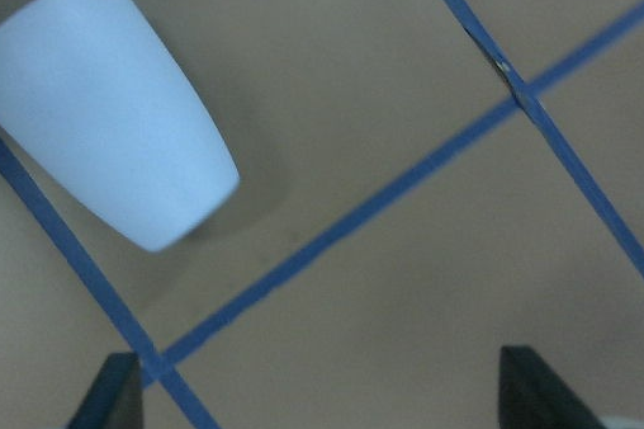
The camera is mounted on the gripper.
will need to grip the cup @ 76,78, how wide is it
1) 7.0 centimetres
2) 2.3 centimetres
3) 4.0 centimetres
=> 1
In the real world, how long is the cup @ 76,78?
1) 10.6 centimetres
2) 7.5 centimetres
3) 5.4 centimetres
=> 1
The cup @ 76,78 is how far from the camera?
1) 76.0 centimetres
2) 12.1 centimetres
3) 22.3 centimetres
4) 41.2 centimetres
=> 3
